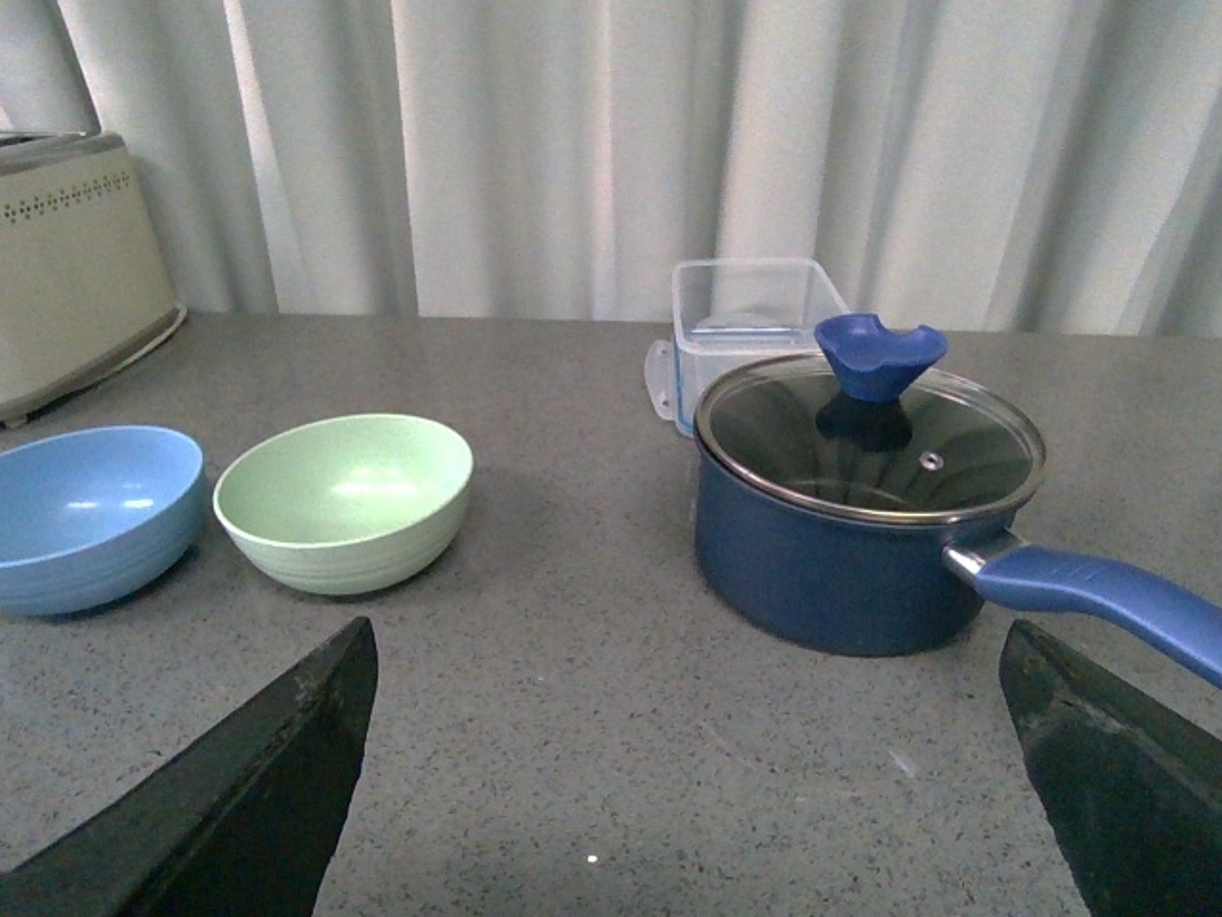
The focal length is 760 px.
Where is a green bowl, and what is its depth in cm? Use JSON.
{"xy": [348, 499], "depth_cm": 46.3}
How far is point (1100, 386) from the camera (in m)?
0.635
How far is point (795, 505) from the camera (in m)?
0.324
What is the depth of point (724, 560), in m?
0.381
